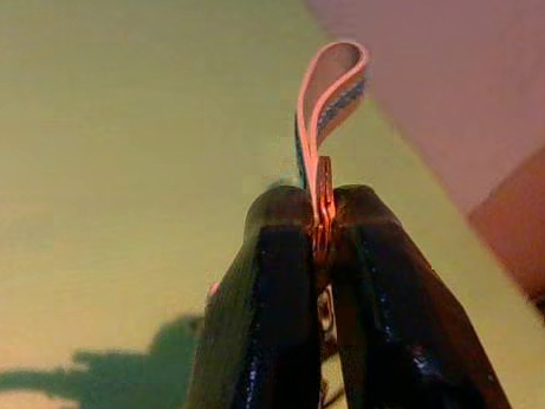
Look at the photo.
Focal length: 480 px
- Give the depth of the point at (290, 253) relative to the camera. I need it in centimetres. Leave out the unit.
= 7.2
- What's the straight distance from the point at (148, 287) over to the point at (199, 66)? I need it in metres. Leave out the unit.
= 0.138
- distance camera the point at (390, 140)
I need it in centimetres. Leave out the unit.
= 28.4
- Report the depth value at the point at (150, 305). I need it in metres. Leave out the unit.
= 0.180
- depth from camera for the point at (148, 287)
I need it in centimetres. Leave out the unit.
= 18.4
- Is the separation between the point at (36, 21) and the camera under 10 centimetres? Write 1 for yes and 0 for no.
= 0
